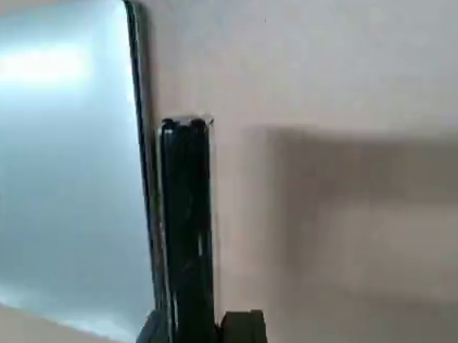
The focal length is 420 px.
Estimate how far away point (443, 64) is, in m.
0.166
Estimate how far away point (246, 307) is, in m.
0.237
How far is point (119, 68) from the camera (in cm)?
22.3
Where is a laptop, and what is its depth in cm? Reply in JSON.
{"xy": [17, 130], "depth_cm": 27.3}
